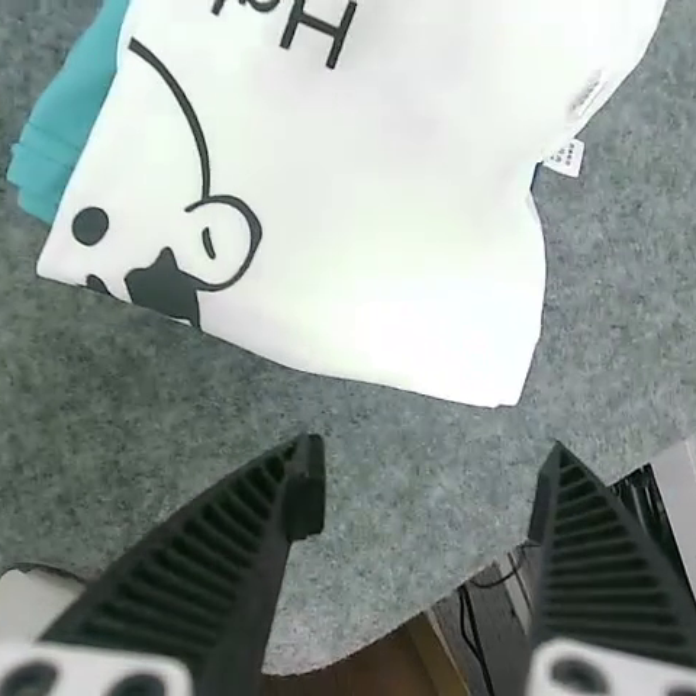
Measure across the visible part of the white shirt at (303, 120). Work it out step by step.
Real size ≈ 12.7 cm
Opposite edges: (120, 54), (534, 204)
Apparent size = √((534 - 120)² + (204 - 54)²) = 440 px
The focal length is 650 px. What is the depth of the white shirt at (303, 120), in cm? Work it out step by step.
Distance from the camera = focal length × real size / apparent size = 650 × 12.7 / 440 = 18.8 cm
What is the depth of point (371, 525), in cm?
26.3
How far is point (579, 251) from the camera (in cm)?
28.5
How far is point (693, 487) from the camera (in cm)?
99.6
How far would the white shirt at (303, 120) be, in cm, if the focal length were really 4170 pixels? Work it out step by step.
Distance from the camera = focal length × real size / apparent size = 4170 × 12.7 / 440 = 120.4 cm
